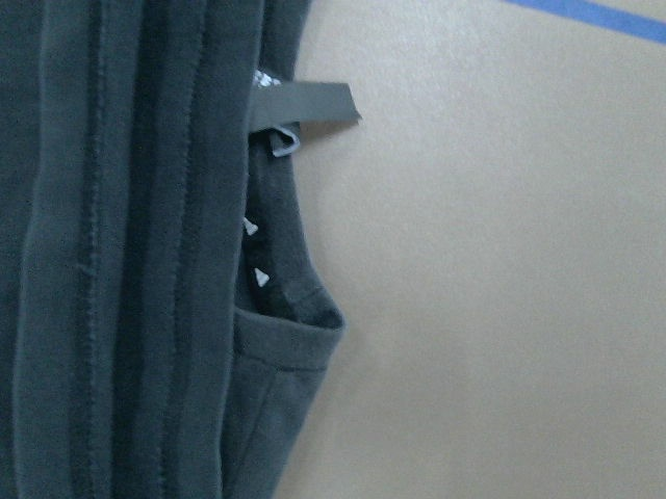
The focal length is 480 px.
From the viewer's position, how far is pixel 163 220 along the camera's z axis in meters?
0.165

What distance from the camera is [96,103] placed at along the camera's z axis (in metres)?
0.159

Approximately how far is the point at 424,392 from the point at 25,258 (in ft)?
0.479

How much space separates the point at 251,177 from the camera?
0.173m

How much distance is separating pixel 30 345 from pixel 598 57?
24.6 cm

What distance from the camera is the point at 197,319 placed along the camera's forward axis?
16.4 centimetres

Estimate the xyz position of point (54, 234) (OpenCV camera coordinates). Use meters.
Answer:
(-0.090, -0.004, 0.154)

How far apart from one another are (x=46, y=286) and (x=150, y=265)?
3.2 cm

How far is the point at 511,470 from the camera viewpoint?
18.7cm

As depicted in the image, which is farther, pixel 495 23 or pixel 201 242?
pixel 495 23

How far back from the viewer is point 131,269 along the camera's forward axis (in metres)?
0.161

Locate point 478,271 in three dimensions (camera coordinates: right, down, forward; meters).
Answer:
(0.057, 0.009, 0.191)

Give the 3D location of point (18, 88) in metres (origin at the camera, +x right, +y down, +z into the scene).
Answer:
(-0.108, -0.054, 0.163)

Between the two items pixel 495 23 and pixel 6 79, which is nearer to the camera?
pixel 6 79

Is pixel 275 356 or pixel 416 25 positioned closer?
pixel 275 356

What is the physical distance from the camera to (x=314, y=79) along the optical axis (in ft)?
0.615

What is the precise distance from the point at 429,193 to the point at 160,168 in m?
0.101

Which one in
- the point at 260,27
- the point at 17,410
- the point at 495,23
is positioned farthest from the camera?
the point at 495,23

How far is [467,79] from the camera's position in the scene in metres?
0.198

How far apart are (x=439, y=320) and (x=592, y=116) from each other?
11.1 cm

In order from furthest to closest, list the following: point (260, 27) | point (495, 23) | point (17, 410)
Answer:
point (495, 23)
point (260, 27)
point (17, 410)

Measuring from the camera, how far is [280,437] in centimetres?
16.4

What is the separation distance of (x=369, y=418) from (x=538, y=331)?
7.6cm
